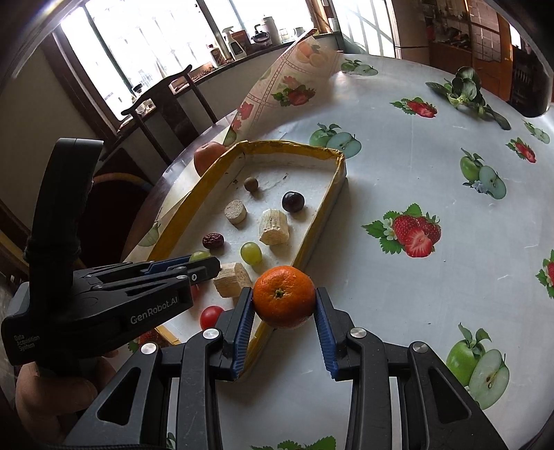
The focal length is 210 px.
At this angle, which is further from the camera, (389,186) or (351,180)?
(351,180)

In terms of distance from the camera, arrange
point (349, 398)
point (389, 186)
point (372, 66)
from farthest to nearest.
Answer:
point (372, 66) → point (389, 186) → point (349, 398)

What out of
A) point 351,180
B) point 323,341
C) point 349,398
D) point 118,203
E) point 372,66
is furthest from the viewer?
point 118,203

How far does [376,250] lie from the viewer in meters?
0.21

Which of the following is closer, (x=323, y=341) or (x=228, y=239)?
(x=323, y=341)

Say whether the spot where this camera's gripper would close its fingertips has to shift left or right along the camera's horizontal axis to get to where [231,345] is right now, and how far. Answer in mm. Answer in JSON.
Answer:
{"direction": "left", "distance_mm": 20}

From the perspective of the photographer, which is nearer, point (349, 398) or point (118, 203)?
point (349, 398)

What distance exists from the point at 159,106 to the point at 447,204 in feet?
4.13

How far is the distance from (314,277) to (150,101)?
1.28 metres

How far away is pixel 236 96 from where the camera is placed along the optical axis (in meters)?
1.10

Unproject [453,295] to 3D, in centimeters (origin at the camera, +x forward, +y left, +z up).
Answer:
(15.5, -16.8, -5.6)

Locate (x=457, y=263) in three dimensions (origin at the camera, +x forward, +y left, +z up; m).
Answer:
(0.170, -0.186, -0.026)

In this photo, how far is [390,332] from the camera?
0.16 meters

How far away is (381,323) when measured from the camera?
17.0 centimetres

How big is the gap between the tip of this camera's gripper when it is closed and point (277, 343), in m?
0.09

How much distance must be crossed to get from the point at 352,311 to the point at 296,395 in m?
0.10

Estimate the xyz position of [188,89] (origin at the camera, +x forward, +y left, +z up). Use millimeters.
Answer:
(891, 526, 835)

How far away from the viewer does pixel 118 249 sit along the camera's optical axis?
1.15 meters

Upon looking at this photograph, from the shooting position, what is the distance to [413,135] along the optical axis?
264 mm

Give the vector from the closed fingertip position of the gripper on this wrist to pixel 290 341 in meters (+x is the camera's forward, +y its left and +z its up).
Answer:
(0.056, -0.006, -0.061)

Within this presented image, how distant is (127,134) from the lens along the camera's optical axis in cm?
83.9

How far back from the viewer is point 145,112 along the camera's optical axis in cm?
84.4

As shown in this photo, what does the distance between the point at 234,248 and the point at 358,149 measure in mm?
233

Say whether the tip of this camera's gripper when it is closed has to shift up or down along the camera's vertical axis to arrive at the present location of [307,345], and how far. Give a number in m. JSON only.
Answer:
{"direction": "down", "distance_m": 0.063}

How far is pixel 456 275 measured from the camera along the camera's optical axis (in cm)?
16.4

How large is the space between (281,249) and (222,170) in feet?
0.56

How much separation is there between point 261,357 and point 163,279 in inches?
4.89
